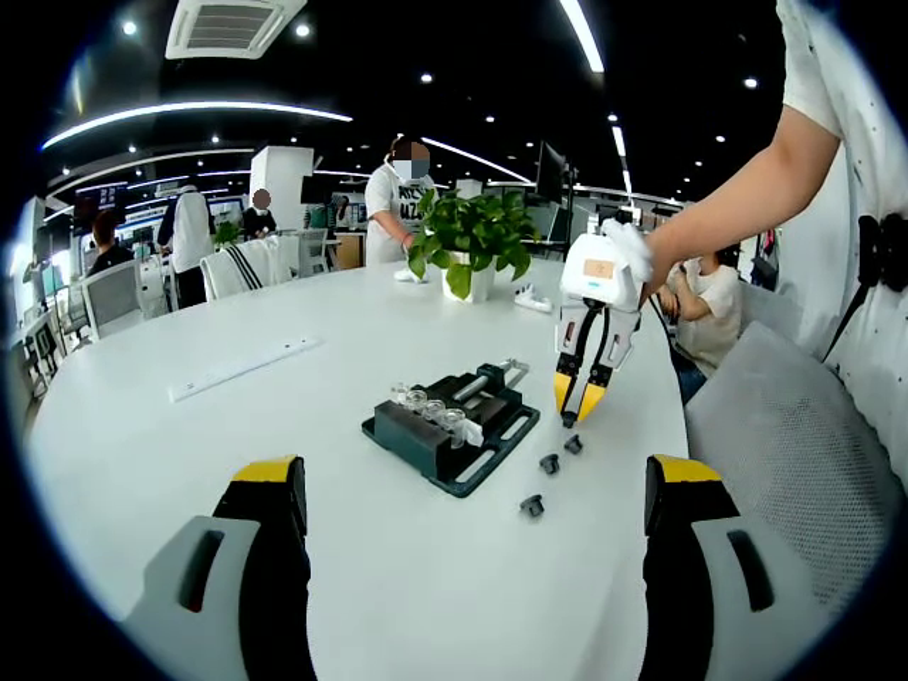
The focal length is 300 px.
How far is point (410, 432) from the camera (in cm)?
23.7
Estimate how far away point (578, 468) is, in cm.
25.4
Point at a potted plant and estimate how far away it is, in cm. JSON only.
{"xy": [468, 234], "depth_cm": 70.3}
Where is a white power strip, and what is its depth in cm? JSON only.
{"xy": [281, 351], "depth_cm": 44.5}
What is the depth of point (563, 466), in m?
0.26
